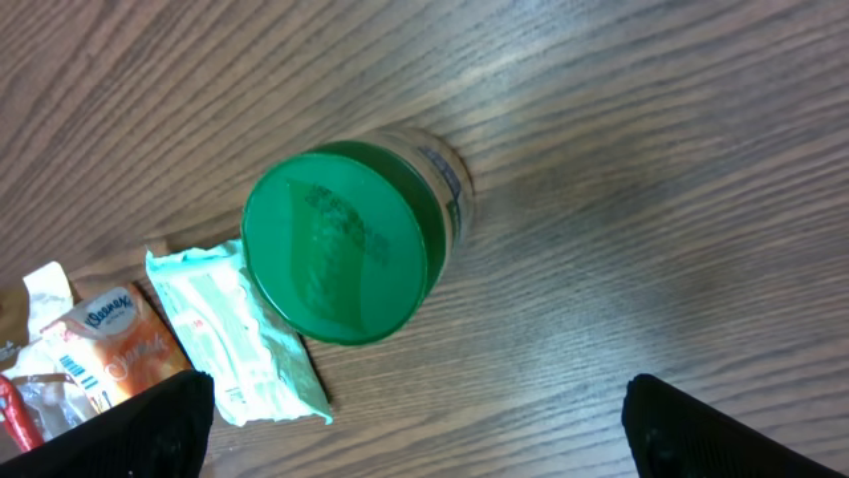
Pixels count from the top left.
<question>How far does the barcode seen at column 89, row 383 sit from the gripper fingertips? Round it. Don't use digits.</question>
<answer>twenty-five centimetres</answer>
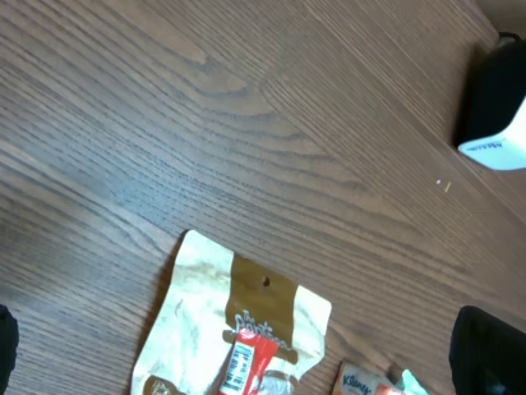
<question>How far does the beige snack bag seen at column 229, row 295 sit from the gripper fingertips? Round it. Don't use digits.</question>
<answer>twenty centimetres</answer>
